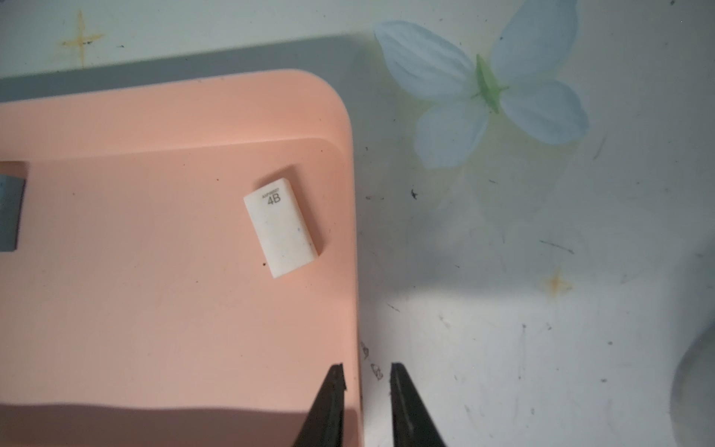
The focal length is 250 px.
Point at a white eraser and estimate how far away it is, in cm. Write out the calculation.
Location: (274, 211)
Endpoints: (264, 186), (296, 268)
Apparent size = sqrt((296 - 264)^2 + (268 - 186)^2) = 88 px
True size: about 4.7 cm
Distance = focal length * true size / apparent size = 250 * 4.7 / 88 = 13.4 cm
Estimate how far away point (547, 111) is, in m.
0.136
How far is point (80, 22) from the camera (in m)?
0.167
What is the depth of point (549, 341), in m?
0.132
